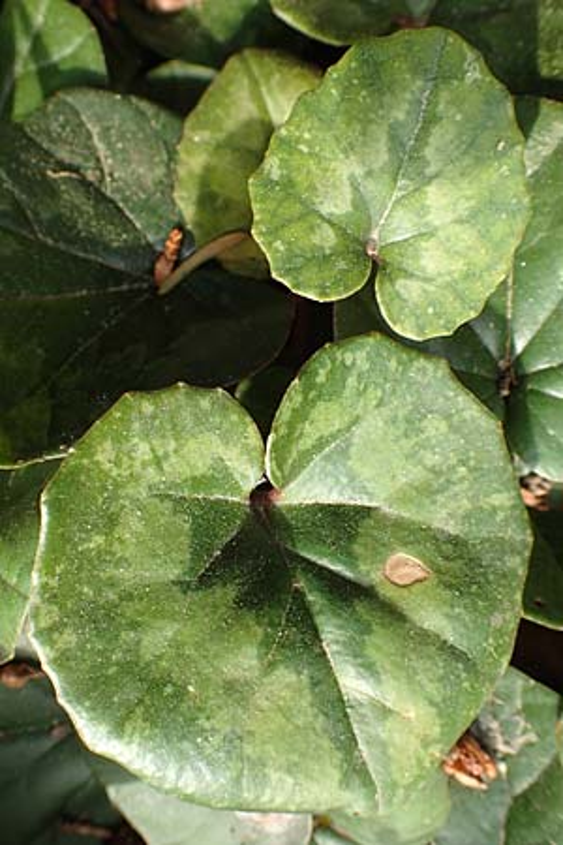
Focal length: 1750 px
3D dist the brown debris near x=167, y=256 to the green leaf near x=284, y=584: 6.3 centimeters
the brown debris near x=167, y=256 compared to the green leaf near x=284, y=584, nearer: The green leaf
the spot at pixel x=370, y=72 depth estimate: 25.0 centimeters
the spot at pixel x=244, y=305 to the spot at pixel x=310, y=620 straight line: 6.2 centimeters
the spot at pixel x=244, y=305 camera distance: 27.8 centimeters
farther one between the spot at pixel x=310, y=620 and the spot at pixel x=124, y=164: The spot at pixel x=124, y=164
point-to-point distance the spot at pixel x=370, y=72–the spot at pixel x=124, y=164: 4.9 centimeters
